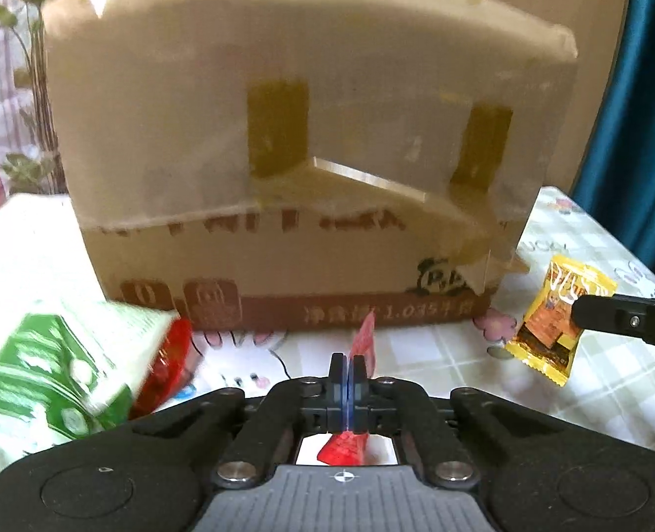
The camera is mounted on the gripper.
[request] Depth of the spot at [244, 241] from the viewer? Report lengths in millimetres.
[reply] 210 millimetres
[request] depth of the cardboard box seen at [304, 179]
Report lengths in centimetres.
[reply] 18.8 centimetres
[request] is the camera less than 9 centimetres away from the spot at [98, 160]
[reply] no
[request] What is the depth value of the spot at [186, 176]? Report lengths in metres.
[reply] 0.176 metres
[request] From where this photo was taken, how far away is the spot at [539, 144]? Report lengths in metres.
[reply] 0.171 metres
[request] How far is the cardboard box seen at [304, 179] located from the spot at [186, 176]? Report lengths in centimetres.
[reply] 6.2 centimetres
